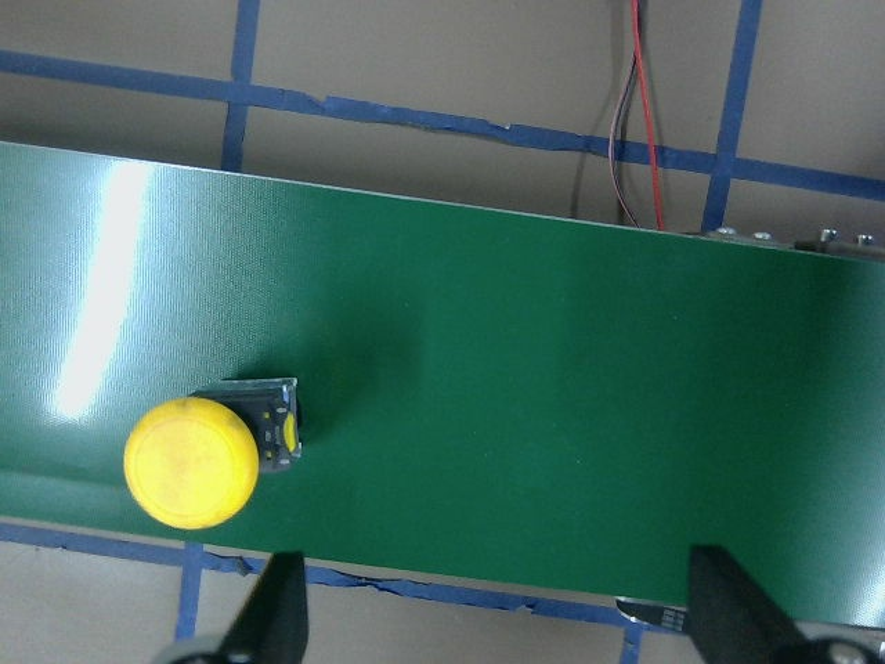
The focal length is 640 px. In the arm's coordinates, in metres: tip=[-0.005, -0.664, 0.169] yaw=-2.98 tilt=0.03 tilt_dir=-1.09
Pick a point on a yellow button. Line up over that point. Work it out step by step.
Yellow button: at (190, 461)
Where the gripper would land: (478, 460)
Offset right in the picture ≈ -0.094 m
Offset up in the picture ≈ 0.016 m
Picture right, in the arm's axes = (cos(yaw), sin(yaw)) = (cos(-2.98), sin(-2.98)) = (-0.987, -0.161)
Picture up, in the arm's axes = (-sin(yaw), cos(yaw)) = (0.161, -0.987)
Move = offset right × picture right + offset up × picture up = -0.094 × (-0.987, -0.161) + 0.016 × (0.161, -0.987) = (0.095, -0.001) m
New position = tip + move = (-0.005, -0.664) + (0.095, -0.001) = (0.090, -0.665) m
Length of the move = √(0.095² + (-0.001)²) = 0.095 m
Lined up before the move (within 0.02 m)? 0.095 ≥ 0.02, so no
